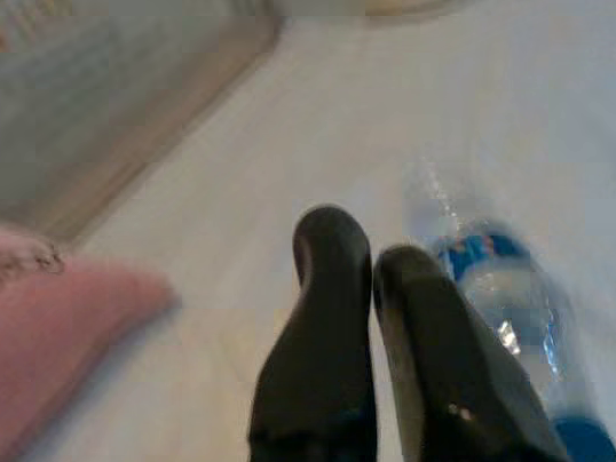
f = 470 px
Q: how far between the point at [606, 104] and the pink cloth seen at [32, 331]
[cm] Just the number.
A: 45.7
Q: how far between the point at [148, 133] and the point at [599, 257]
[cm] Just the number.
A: 57.7
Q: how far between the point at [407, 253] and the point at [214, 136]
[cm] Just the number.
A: 56.9
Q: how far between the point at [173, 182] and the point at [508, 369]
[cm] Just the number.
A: 52.7
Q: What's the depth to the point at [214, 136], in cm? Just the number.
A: 62.7
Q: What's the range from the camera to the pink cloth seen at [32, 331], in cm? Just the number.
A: 27.2
